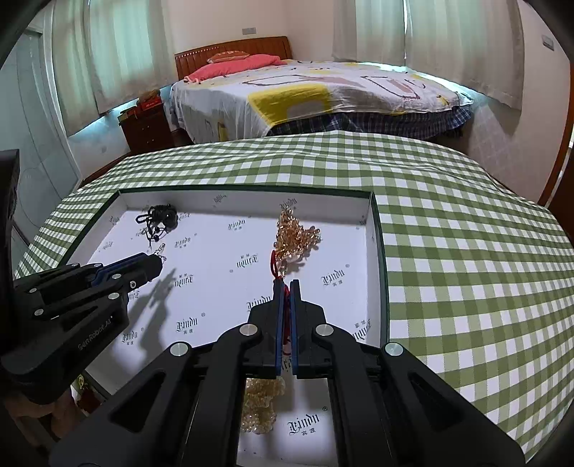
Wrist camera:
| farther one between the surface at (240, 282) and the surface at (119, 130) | surface at (119, 130) |
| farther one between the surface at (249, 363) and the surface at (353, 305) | surface at (353, 305) |
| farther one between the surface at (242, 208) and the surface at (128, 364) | surface at (242, 208) |
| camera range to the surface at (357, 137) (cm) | 38.3 |
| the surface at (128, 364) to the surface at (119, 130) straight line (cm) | 255.7 |
